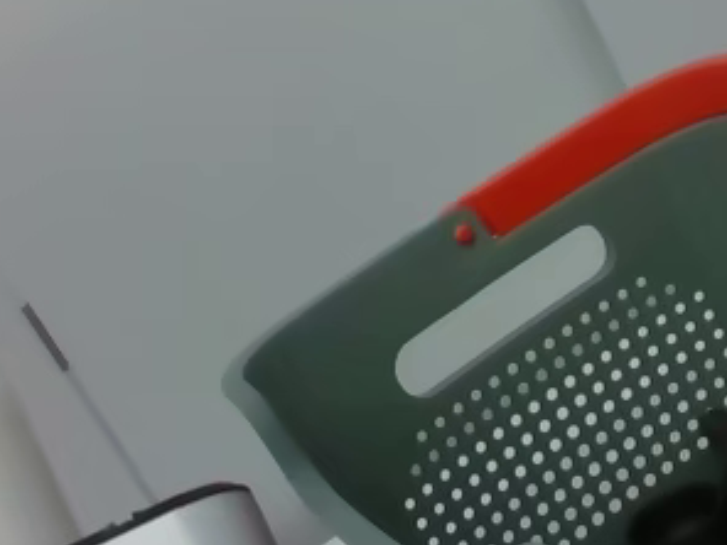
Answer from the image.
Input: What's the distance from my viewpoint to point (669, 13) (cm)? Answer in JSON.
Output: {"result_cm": 77.6}
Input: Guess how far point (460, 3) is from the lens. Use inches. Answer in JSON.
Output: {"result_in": 33.8}
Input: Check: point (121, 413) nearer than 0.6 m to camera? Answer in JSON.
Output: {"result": false}
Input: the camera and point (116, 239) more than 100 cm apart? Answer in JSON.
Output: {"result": false}
